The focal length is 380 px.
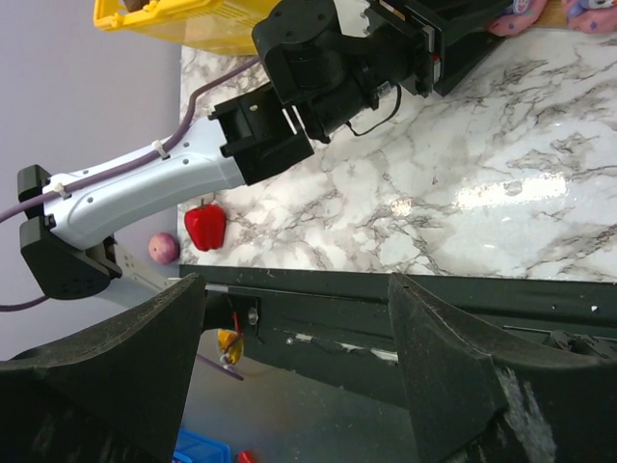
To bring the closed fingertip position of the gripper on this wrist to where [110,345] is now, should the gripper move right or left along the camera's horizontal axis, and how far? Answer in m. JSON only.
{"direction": "left", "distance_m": 0.038}

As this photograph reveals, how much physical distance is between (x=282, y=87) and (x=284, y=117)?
4.0cm

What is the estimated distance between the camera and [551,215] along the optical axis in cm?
34.9

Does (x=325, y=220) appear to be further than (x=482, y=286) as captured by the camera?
Yes

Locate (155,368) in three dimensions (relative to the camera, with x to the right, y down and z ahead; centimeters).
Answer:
(-4.2, 3.7, 10.2)

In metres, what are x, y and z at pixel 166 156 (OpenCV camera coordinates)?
(-0.135, -0.072, 0.353)

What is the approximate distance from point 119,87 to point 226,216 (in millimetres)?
434

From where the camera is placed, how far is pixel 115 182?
34.9 centimetres

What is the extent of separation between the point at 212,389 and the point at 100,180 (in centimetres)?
55.7

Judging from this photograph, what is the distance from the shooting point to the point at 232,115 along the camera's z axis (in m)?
0.364

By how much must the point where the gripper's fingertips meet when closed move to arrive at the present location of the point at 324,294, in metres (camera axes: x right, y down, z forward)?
(0.026, 0.071, 0.416)

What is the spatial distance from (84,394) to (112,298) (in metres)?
0.449

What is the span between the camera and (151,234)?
0.921 metres

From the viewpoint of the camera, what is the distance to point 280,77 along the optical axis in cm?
31.3

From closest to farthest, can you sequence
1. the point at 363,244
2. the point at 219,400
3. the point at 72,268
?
the point at 72,268 < the point at 363,244 < the point at 219,400

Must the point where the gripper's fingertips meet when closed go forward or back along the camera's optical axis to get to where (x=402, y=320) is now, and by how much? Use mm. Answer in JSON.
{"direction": "back", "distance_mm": 24}

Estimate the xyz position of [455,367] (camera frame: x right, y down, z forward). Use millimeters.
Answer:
(30, 28, 79)

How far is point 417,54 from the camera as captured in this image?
13.80 inches

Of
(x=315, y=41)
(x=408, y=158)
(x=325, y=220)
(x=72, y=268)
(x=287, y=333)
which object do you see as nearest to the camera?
(x=315, y=41)

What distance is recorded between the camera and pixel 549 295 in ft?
1.144

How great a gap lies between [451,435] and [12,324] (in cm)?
90.5

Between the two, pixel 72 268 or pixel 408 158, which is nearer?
pixel 72 268

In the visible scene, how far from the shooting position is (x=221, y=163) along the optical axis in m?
0.351

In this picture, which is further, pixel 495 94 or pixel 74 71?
pixel 74 71

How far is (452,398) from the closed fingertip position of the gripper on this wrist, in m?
0.078

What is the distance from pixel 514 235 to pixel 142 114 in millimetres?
874

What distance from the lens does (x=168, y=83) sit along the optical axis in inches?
38.10
